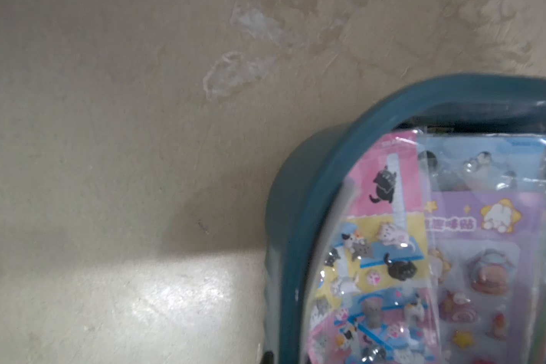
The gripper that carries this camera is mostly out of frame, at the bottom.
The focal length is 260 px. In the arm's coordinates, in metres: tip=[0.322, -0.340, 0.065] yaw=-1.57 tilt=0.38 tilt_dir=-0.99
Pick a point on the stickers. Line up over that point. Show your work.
Stickers: pixel (387, 271)
Spot straight below the gripper: (258, 294)
Gap right in the image ≈ 0.054 m
Gap up in the image ≈ 0.019 m
Image right, in the arm's axes = (cos(yaw), sin(yaw)) = (cos(-1.57), sin(-1.57)) = (0.001, -1.000)
Image up, in the arm's axes = (-sin(yaw), cos(yaw)) = (1.000, 0.001)
Move = gap right × image right + gap up × image up = 0.054 × (0.001, -1.000) + 0.019 × (1.000, 0.001) = (0.019, -0.054) m
New position = tip + move = (0.322, -0.340) + (0.019, -0.054) = (0.341, -0.394) m
Distance to move = √(0.019² + (-0.054)²) = 0.057 m
Already lined up (within 0.02 m)? 0.057 ≥ 0.02, so no
